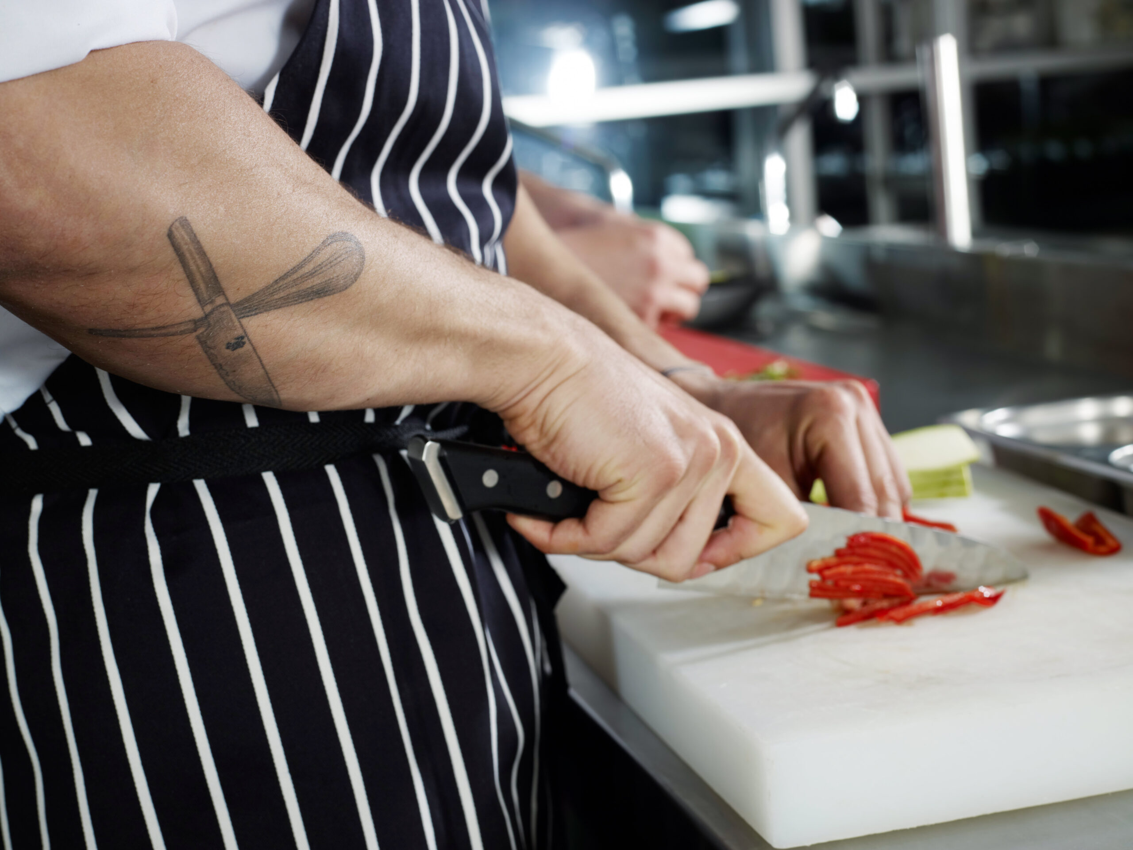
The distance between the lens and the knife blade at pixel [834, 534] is 65.3 centimeters.
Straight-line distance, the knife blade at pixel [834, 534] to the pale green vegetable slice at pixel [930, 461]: 15.1 centimeters.
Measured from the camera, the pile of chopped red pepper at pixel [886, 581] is 64.0 centimeters away.
